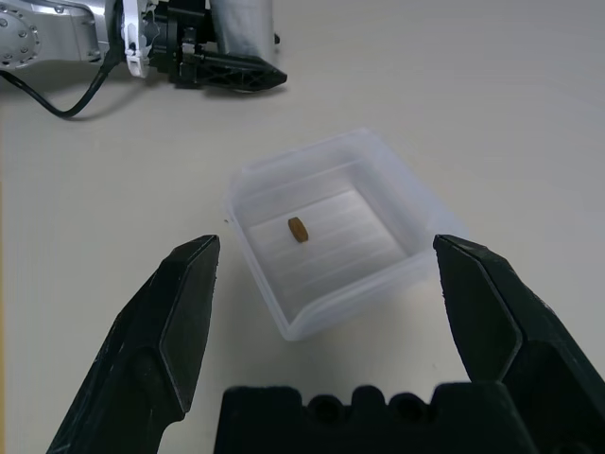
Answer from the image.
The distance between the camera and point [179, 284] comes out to 9.3cm.
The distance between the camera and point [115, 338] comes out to 7.7cm.
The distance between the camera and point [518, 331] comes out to 7.7cm.
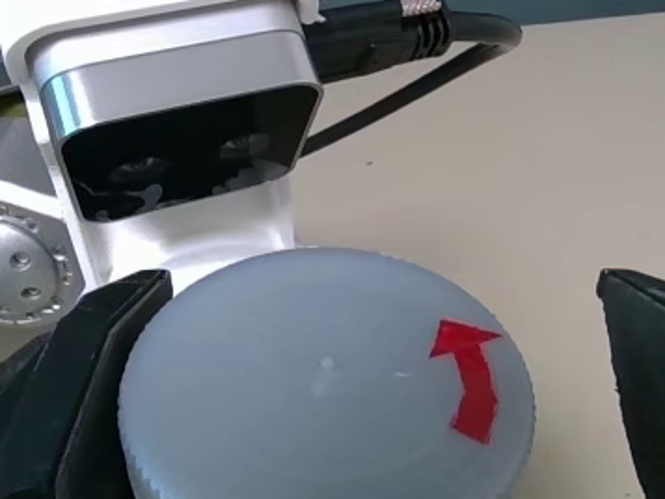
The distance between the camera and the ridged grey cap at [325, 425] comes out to 8.7cm.
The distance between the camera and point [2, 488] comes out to 7.2cm.
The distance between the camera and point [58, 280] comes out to 18.2cm.
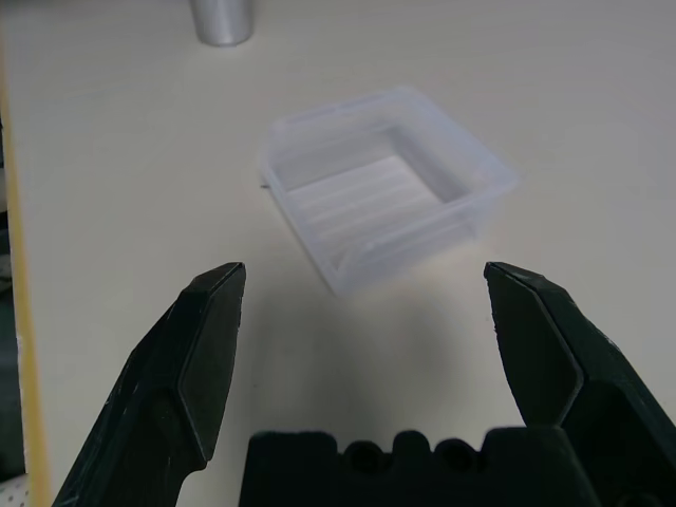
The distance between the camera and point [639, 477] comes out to 6.8cm.
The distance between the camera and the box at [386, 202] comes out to 23.1cm.
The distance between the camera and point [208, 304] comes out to 9.4cm.
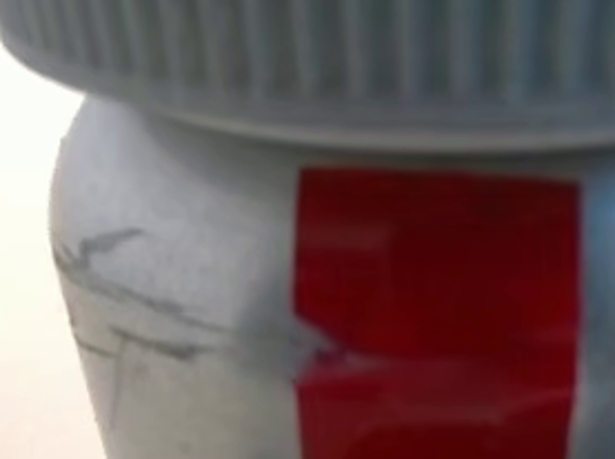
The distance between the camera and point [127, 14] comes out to 5.4cm.
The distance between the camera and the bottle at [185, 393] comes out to 6.0cm.
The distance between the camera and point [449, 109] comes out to 5.1cm.
